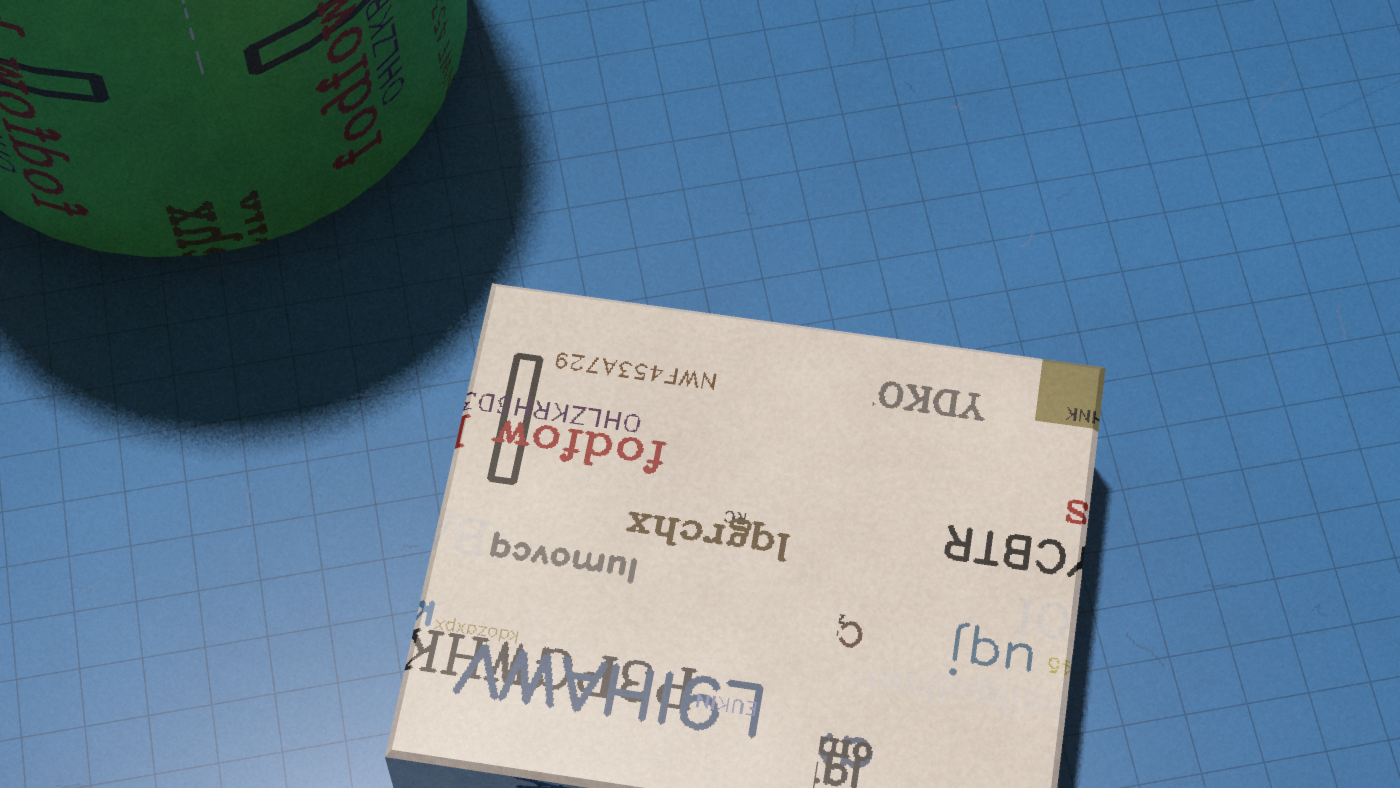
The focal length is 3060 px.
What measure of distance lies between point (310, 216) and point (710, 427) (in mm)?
75

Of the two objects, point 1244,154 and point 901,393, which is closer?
point 901,393

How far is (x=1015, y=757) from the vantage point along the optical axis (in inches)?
14.93

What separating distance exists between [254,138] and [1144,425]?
130 millimetres

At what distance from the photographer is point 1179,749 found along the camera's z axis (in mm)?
408

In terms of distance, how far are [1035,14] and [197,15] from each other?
0.14 metres

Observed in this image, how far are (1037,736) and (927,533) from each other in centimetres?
3.1

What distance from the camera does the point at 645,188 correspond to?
450 millimetres

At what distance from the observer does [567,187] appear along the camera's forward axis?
1.478 ft

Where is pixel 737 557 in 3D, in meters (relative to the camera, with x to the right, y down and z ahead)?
(0.005, 0.021, 0.393)

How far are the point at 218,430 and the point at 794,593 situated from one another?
0.304ft

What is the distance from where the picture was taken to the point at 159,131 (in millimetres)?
410

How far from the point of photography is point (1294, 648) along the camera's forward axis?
0.41m

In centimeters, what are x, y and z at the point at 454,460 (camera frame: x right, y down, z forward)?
(-3.2, 0.9, 40.0)

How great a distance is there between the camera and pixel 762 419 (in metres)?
0.40

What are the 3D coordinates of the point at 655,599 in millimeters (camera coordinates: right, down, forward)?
(-6, 26, 390)

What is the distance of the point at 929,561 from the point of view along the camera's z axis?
0.39 m

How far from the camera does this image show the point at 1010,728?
1.250 ft

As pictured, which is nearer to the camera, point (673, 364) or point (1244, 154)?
point (673, 364)

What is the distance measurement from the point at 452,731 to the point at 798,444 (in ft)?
0.20
